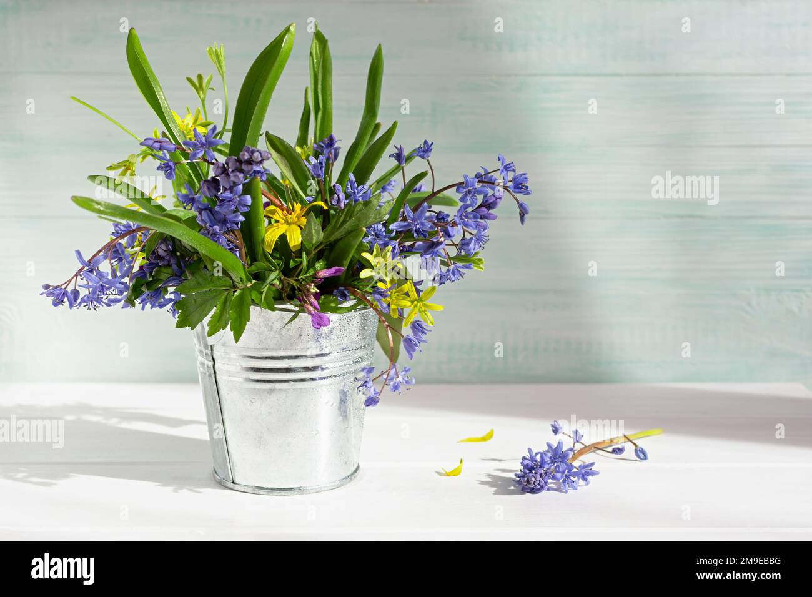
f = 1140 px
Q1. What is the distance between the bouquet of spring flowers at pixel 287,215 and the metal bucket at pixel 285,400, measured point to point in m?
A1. 0.097 metres.

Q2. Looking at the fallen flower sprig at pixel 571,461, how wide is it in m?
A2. 0.039 metres.

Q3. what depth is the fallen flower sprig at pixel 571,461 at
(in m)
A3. 0.656 metres.

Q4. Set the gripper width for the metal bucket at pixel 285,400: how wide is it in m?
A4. 0.096 metres.

